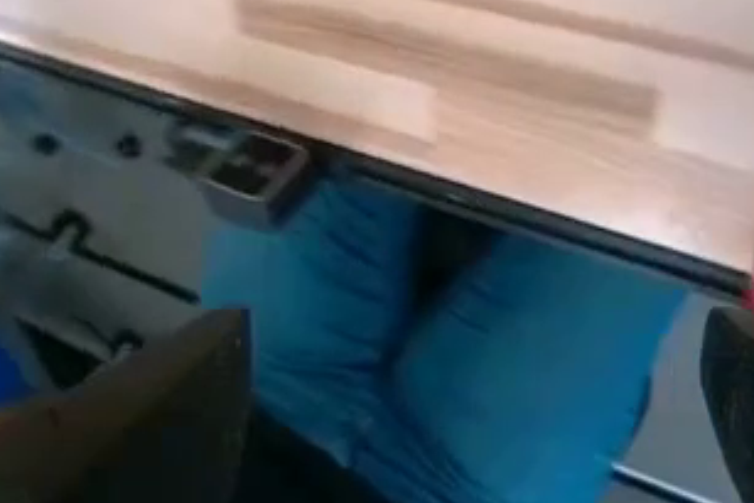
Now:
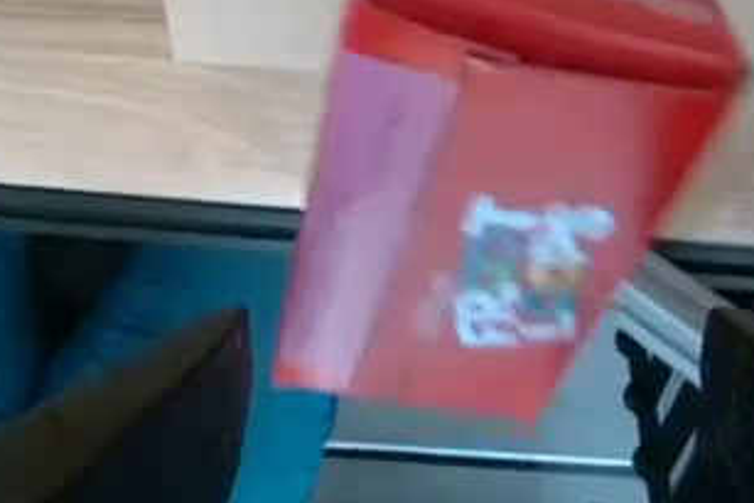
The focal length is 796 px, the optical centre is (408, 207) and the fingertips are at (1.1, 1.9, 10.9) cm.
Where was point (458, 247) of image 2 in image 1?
out of view
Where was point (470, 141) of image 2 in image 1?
out of view
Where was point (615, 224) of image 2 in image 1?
out of view
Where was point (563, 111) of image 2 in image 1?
out of view
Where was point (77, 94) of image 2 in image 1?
[574, 151]
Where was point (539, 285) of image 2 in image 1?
out of view
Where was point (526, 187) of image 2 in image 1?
out of view
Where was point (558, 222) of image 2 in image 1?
out of view
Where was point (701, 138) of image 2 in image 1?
out of view
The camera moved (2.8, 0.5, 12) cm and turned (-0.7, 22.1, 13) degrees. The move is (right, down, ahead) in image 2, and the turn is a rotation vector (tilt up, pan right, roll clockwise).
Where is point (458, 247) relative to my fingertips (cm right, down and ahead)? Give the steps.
Match in image 1: out of view, so can't triangulate
Depth ≈ 10.3 cm
Right of the camera = (x - centre x) · depth / focal length = (458 - 408) · 10.3 / 796 = 0.6 cm
Down from the camera = (y - centre y) · depth / focal length = (247 - 207) · 10.3 / 796 = 0.5 cm
From the fingertips = (right, down, depth) - fingertips = (0.6, 0.5, 10.3) - (1.1, 1.9, 10.9) = (-0.5, -1.4, -0.6) cm
If I closed now, would that point be between the fingertips? maybe
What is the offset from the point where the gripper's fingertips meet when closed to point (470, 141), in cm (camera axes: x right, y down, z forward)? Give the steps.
Match in image 1: out of view, so can't triangulate
Depth ≈ 9.3 cm
Right of the camera = (x - centre x) · depth / focal length = (470 - 408) · 9.3 / 796 = 0.7 cm
Down from the camera = (y - centre y) · depth / focal length = (141 - 207) · 9.3 / 796 = -0.8 cm
From the fingertips = (right, down, depth) - fingertips = (0.7, -0.8, 9.3) - (1.1, 1.9, 10.9) = (-0.4, -2.7, -1.6) cm
If I closed now, would that point be between the fingertips? no
